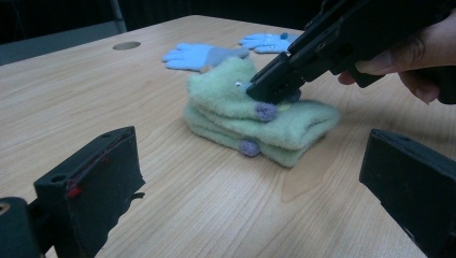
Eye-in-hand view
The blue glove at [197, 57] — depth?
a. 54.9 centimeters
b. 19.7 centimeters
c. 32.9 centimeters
c.

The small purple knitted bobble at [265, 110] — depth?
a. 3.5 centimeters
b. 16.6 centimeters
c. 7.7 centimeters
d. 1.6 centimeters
b.

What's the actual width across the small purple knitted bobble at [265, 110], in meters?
0.015 meters

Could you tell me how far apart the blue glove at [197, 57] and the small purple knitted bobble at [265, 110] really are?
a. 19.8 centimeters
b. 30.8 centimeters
a.

